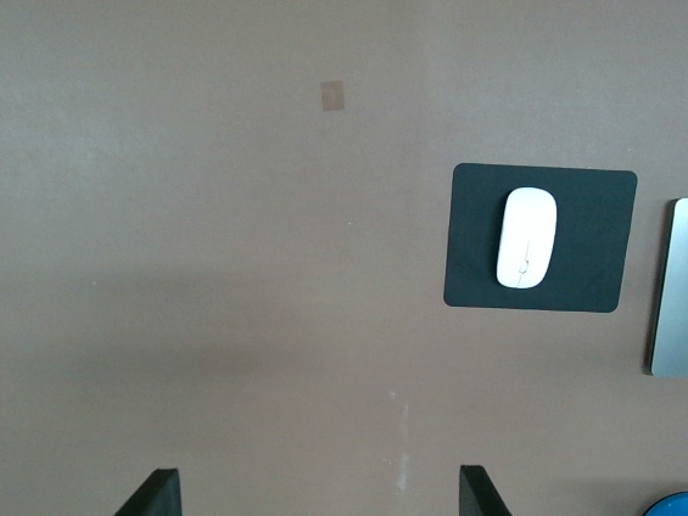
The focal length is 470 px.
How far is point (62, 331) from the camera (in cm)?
55.8
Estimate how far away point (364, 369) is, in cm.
56.8
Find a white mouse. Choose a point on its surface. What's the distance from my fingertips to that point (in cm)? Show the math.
Where the fingertips would meet: pixel (322, 475), depth ≈ 16.4 cm
White mouse: pixel (525, 236), depth ≈ 51.5 cm
Ahead = object depth − fingertip depth = 51.5 − 16.4 = 35.1 cm
Right of the fingertips ≈ 20.0 cm
Down from the fingertips ≈ -12.9 cm
Straight-line distance = √(ahead² + right² + down²) = √(35.1² + 20.0² + (-12.9)²) = 42.4 cm
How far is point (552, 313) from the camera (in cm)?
55.5
